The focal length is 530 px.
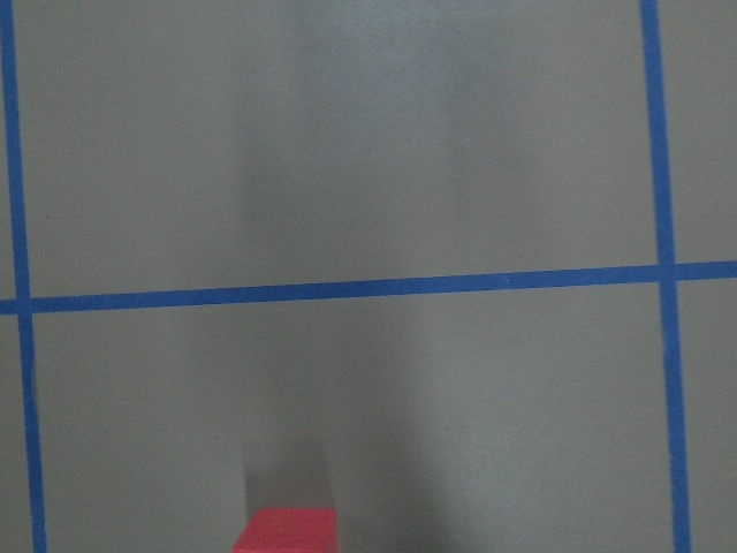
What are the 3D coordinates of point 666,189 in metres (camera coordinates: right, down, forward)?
(0.177, -0.051, 0.316)

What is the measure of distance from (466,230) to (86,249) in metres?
0.243

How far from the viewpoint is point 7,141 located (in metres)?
0.346

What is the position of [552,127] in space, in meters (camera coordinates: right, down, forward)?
(0.111, -0.089, 0.320)

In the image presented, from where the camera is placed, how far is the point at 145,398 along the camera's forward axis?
0.343 m

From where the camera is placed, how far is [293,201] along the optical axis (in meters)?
0.333

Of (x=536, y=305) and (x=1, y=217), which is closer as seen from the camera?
(x=536, y=305)

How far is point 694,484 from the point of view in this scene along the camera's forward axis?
0.319 meters

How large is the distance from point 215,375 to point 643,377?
10.38 inches

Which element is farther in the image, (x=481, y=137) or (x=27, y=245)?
(x=27, y=245)

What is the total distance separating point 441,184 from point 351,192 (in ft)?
0.182

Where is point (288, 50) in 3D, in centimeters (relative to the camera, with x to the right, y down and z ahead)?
(-5.0, -14.0, 33.1)

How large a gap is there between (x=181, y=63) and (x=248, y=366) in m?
0.197

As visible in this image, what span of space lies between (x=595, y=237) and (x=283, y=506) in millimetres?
256

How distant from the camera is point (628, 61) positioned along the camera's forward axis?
12.45 inches

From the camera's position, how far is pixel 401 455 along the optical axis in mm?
332

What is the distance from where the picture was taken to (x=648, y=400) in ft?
1.049

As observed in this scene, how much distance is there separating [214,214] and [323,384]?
12.7 centimetres

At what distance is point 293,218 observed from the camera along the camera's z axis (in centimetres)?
33.3

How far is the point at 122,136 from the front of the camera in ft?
1.116

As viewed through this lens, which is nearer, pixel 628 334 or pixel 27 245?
pixel 628 334
